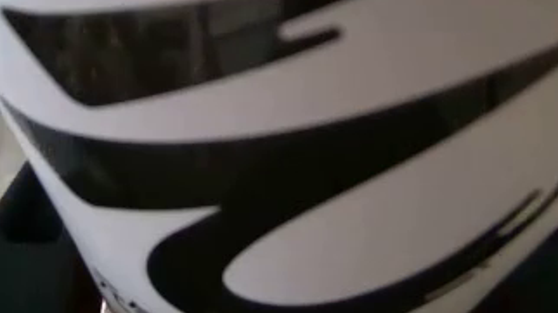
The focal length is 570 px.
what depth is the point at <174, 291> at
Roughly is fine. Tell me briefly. 7 cm from the camera.
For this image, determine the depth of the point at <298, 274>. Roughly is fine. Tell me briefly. Somewhere near 6 cm.
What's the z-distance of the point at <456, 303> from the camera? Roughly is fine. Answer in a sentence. Its depth is about 8 cm.
